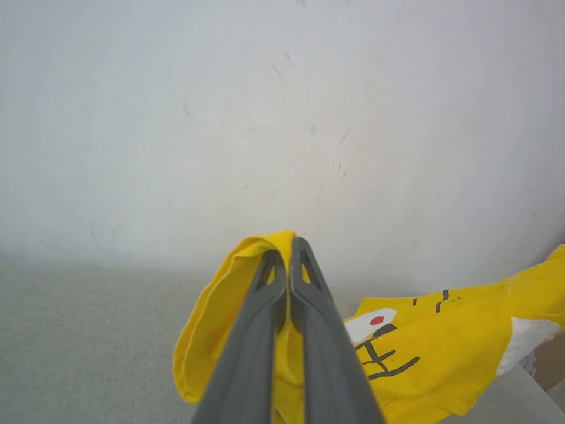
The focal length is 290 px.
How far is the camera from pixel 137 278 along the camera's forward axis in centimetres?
43.5

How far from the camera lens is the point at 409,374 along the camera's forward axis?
0.857ft

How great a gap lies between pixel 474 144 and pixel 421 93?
0.656ft

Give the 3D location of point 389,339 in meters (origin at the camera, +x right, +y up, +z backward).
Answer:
(0.108, -0.130, -0.292)

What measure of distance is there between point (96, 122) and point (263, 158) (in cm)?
25.4

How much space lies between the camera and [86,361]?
1.027 ft

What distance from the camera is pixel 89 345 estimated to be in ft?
1.082

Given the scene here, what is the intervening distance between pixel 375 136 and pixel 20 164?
57.9cm

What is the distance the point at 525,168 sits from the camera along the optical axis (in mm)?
688

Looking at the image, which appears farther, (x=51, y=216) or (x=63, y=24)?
(x=51, y=216)

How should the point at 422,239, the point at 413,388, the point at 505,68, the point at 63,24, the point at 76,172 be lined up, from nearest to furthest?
the point at 413,388, the point at 63,24, the point at 76,172, the point at 505,68, the point at 422,239

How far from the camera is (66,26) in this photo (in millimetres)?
359

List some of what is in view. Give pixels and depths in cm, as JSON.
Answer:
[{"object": "garment", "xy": [441, 347], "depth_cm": 26.2}, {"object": "pale wall", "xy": [276, 118], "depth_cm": 48.2}]

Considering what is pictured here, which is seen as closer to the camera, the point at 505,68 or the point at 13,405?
the point at 13,405

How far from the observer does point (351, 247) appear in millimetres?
691

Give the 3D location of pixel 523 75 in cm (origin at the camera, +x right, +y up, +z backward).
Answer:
(49.0, 27.8, -54.4)

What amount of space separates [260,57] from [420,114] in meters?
0.321

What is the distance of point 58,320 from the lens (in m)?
0.346
